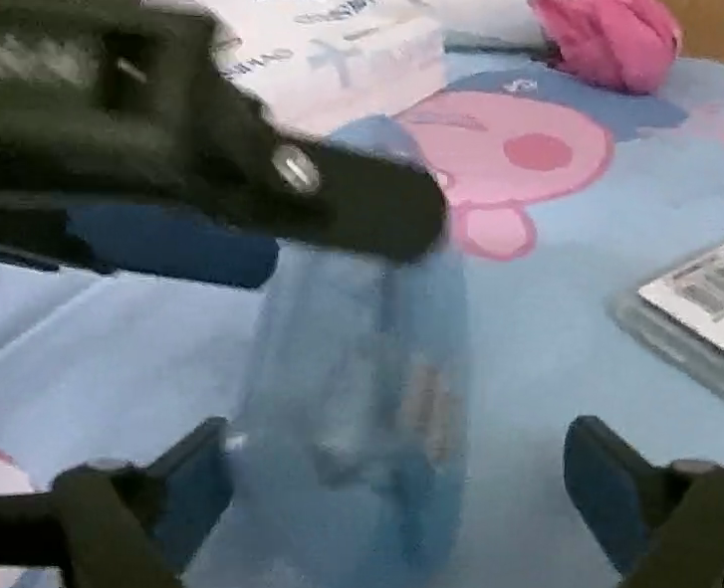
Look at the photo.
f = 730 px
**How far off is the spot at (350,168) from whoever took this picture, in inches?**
Estimated at 5.0 inches.

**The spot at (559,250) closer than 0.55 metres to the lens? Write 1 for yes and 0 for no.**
1

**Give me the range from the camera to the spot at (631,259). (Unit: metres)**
The depth is 0.229 metres.

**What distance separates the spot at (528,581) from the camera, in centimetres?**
Roughly 14.3 centimetres from the viewpoint.

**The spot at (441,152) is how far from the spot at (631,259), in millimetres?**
105 millimetres or so.

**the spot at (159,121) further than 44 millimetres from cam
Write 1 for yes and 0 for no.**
1

